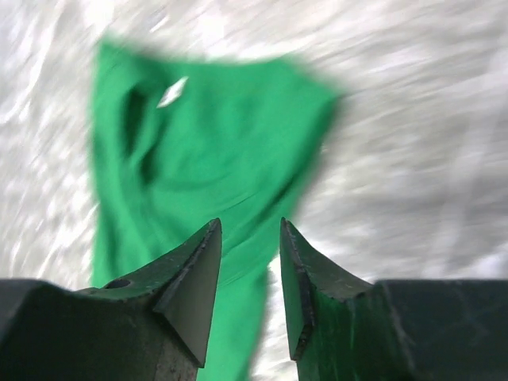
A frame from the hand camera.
- Suppose the picture is rotated 270 degrees clockwise. Is the small white tag seen at (173,91) then in the bottom or top half?
- Bottom
- Which vertical line of a 3x3 composition grid lies closer to the small white tag seen at (173,91): right or left?
- Left
